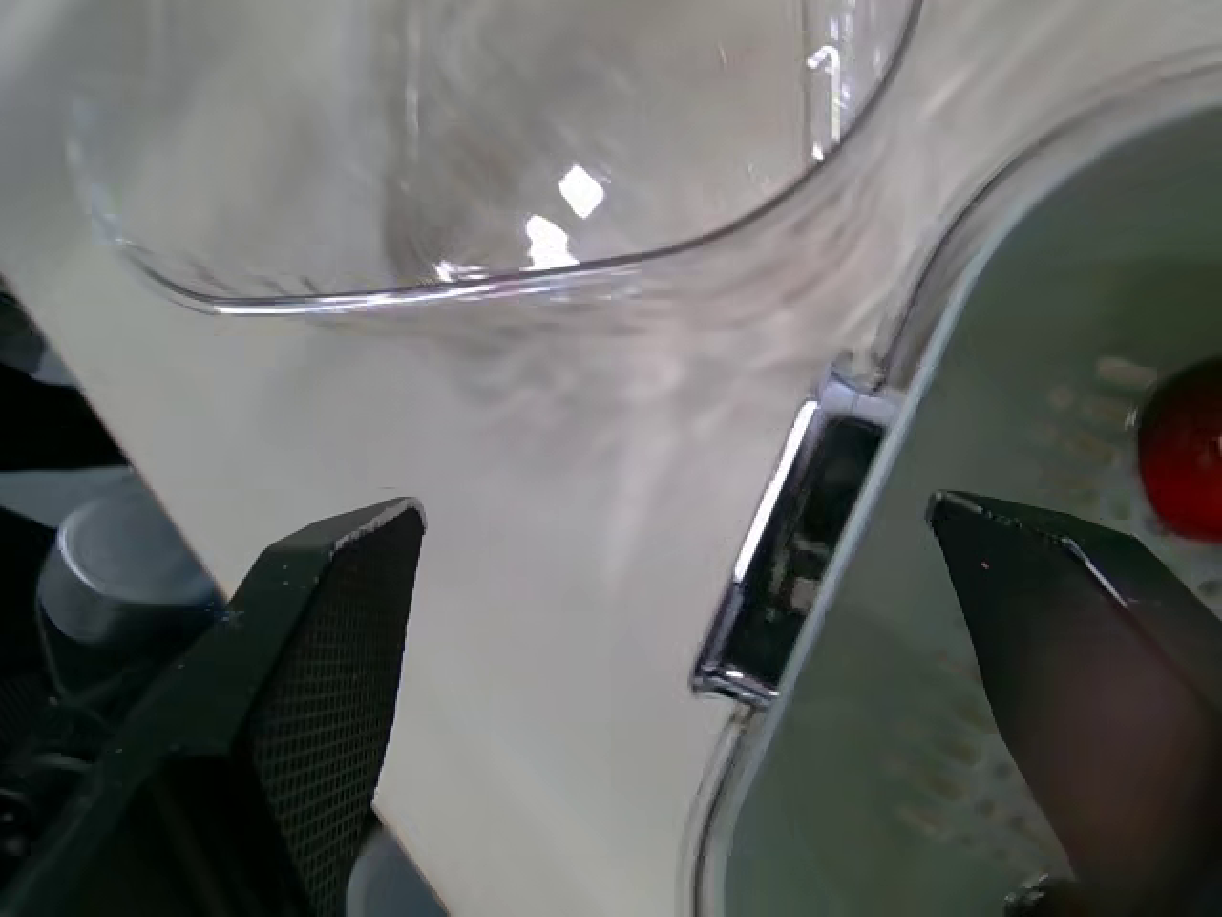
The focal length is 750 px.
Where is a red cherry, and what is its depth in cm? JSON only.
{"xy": [1180, 419], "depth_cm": 12.5}
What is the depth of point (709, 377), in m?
0.179
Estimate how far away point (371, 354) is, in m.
0.213
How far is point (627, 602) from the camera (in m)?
0.184
